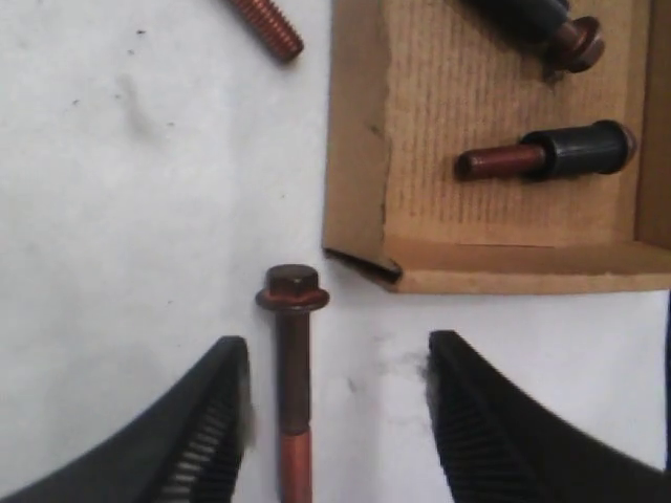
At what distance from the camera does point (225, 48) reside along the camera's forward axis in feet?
0.46

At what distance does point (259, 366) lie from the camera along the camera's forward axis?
0.15 meters

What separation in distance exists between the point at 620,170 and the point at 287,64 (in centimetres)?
13.3

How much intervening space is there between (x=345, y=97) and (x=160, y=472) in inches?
4.08

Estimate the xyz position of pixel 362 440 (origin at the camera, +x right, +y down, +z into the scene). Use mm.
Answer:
(8, 70, 171)

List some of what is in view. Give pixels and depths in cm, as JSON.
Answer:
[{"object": "copper bolt", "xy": [291, 378], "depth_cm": 14.7}]

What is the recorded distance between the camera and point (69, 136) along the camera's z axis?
0.409 ft

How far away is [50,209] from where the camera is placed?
0.407 ft

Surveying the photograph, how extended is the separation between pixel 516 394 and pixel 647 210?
6.72 inches

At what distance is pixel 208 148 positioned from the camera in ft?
0.46

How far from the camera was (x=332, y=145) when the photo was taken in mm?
149

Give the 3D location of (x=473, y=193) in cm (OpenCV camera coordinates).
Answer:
(4.8, -1.3, 18.3)

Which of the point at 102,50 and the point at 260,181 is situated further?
the point at 260,181

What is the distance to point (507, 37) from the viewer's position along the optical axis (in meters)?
0.18

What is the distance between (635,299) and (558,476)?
0.648ft

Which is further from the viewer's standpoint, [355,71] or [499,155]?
[499,155]

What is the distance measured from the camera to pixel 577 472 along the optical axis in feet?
0.21
